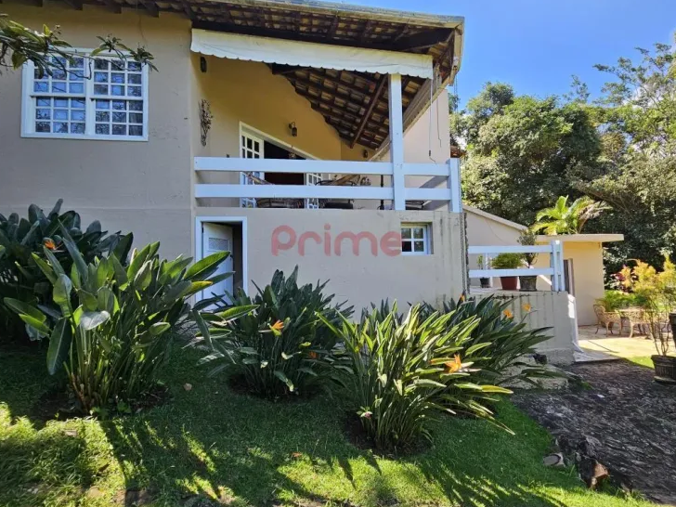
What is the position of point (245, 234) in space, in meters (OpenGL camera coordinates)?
(-1.44, 0.29, -5.91)

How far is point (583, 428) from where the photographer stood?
4713 mm

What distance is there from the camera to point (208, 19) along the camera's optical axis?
5.91m

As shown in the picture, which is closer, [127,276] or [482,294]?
[127,276]

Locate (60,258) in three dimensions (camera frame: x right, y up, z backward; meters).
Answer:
(-2.53, -0.05, -3.50)

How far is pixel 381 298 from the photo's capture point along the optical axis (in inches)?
244

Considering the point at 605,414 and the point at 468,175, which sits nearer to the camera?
the point at 605,414

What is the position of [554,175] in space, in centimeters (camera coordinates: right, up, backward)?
(1028, 371, -1770)

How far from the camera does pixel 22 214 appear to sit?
547 centimetres

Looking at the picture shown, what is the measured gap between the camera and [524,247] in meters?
7.22

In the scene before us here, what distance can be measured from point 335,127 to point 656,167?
13.6 metres

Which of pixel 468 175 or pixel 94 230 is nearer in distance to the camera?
pixel 94 230

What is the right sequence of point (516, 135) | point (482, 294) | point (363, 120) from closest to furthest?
point (482, 294) < point (363, 120) < point (516, 135)

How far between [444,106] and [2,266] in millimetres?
11889

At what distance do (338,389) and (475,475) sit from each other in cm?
146

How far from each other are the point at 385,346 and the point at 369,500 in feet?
3.70

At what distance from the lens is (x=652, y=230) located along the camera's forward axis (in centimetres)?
1492

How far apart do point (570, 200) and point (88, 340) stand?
19639 mm

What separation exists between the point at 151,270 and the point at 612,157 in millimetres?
22612

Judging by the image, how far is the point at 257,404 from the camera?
12.0ft

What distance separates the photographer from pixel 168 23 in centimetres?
588

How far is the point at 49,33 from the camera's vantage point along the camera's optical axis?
3493 mm

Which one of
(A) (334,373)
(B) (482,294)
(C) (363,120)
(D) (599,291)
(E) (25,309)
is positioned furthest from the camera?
(D) (599,291)
